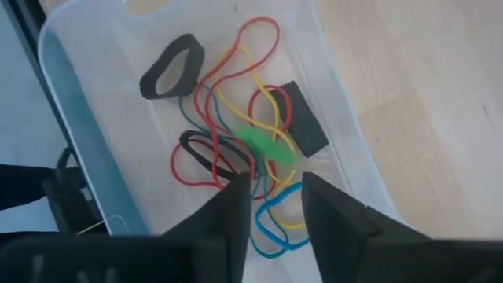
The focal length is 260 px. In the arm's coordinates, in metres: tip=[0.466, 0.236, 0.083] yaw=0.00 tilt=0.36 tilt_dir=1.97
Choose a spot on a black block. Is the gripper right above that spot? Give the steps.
Black block: pixel (302, 118)
Where the gripper would land: (282, 162)
Error right in the image ≈ 0.015 m
Error up in the image ≈ 0.033 m
Image right, in the arm's axes = (cos(yaw), sin(yaw)) = (cos(0.00), sin(0.00)) = (1.000, 0.000)
Image up, in the arm's axes = (-sin(yaw), cos(yaw)) = (0.000, 1.000)
Move = error right × image right + error up × image up = 0.015 × (1.000, 0.000) + 0.033 × (0.000, 1.000) = (0.015, 0.033) m
New position = tip + move = (0.466, 0.236) + (0.015, 0.033) = (0.481, 0.269) m
Distance to move = √(0.015² + 0.033²) = 0.036 m
Lined up (within 0.02 m)? 0.036 ≥ 0.02, so no
